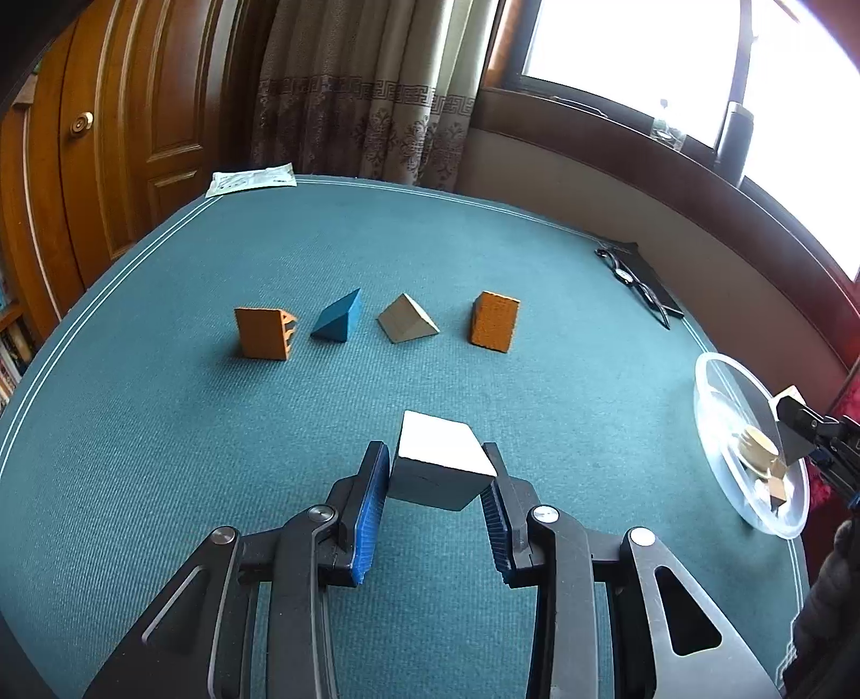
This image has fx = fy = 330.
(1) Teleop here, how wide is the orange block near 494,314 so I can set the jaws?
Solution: 3.3cm
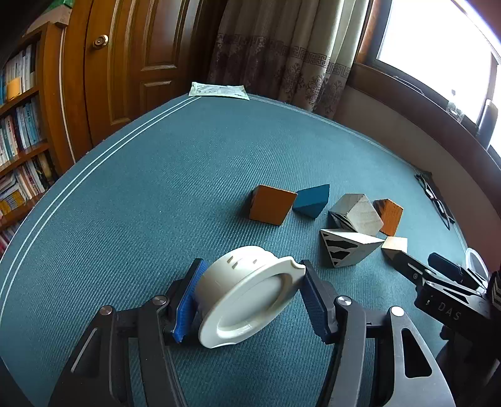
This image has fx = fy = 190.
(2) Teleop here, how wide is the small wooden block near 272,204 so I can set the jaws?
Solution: 3.1cm
